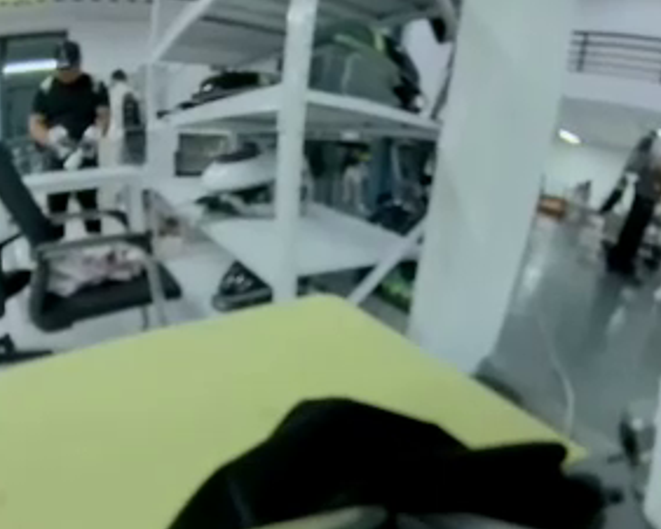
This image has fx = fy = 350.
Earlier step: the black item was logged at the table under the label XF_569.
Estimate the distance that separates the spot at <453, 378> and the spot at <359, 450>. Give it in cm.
approximately 22.5 cm
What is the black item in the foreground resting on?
The yellow-green tabletop
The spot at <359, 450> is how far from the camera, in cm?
approximately 22.7 cm
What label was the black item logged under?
The black item was logged under the label XF_569.
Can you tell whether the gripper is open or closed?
No, it isn't clear
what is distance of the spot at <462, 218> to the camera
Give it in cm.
approximately 95.4 cm
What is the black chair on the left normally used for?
Sitting on
